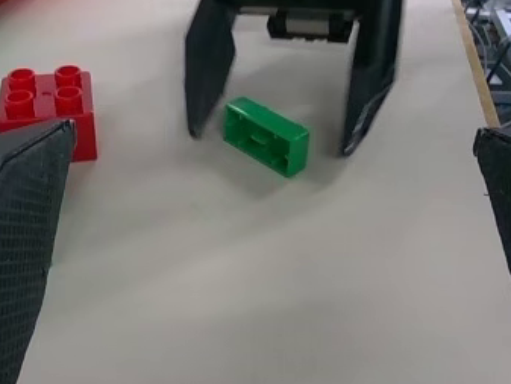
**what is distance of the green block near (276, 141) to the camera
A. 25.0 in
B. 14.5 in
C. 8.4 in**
C

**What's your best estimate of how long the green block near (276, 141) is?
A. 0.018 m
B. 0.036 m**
B

